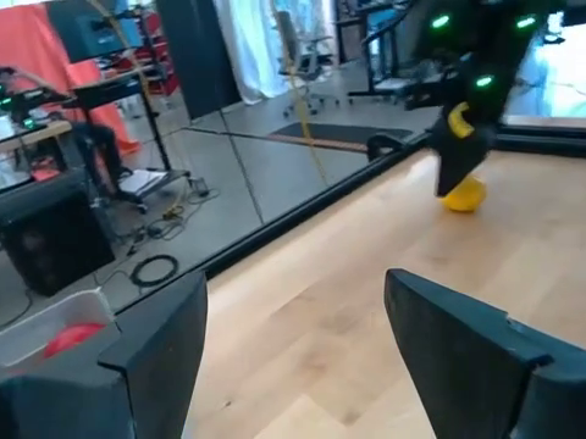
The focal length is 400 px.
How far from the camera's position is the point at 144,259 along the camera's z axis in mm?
2367

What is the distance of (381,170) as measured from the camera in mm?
691

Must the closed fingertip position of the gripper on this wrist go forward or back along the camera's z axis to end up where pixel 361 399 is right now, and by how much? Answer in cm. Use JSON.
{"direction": "forward", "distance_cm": 19.8}

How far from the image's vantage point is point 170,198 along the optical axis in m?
3.132

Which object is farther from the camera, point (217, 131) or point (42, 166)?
point (217, 131)

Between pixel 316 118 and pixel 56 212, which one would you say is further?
pixel 316 118

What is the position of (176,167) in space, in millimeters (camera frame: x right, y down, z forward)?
(-1078, -477, 3557)

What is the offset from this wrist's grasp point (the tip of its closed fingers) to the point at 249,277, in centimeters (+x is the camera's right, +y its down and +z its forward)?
(-5.4, 5.1, 37.1)

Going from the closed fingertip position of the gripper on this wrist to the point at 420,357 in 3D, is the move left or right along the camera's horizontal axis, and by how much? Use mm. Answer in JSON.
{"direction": "right", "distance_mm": 28}

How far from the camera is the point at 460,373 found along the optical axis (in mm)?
76

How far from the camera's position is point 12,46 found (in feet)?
8.651

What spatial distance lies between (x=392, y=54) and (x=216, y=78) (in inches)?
85.77

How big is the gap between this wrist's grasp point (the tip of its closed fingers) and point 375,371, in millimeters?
252

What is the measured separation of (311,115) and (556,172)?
4.243 m

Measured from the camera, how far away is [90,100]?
2.643 metres

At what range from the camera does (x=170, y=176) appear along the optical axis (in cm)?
314.6

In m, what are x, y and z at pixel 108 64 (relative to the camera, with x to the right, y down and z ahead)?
(-1.448, -1.218, 2.964)

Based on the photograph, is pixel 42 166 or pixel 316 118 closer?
pixel 42 166

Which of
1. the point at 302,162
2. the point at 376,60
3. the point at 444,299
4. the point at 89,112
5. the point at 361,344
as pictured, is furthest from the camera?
the point at 376,60

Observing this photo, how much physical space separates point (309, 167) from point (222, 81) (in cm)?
246.8

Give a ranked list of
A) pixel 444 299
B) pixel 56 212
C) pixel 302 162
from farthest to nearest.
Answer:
pixel 302 162 → pixel 56 212 → pixel 444 299

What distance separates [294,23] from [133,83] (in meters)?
2.603

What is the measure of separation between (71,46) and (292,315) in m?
2.908

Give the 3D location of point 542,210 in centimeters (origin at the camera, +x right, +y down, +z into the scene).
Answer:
(29.8, -1.1, 50.1)

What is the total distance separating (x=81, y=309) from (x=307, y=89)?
5.074 meters

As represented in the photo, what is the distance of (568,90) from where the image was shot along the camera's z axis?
3.375 meters

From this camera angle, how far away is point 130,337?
64 mm
